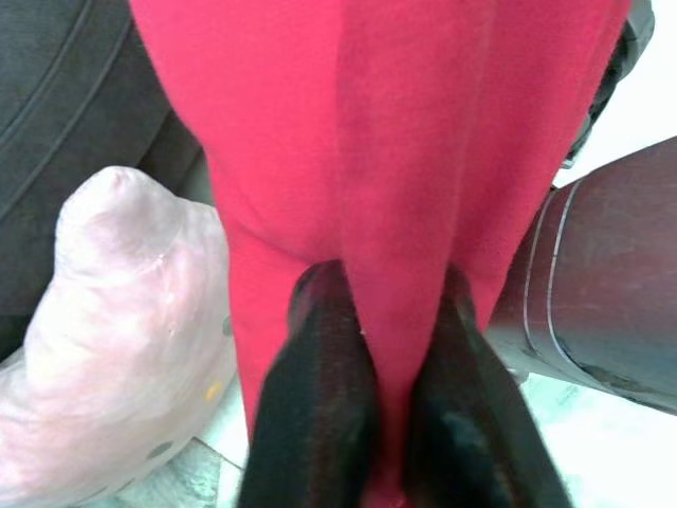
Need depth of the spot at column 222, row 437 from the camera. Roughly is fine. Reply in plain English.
I'd estimate 69 centimeters.
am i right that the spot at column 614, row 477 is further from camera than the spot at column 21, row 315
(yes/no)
yes
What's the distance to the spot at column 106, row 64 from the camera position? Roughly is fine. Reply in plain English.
The camera is 42 centimeters from the spot at column 106, row 64.
